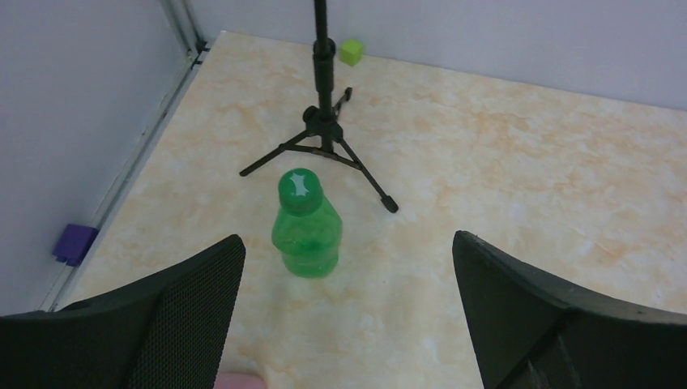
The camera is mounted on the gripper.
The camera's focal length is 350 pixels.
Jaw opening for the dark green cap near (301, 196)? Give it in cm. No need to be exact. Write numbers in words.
three centimetres
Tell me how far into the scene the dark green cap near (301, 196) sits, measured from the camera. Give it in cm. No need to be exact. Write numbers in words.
twenty-four centimetres
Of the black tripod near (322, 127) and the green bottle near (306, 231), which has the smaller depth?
the green bottle
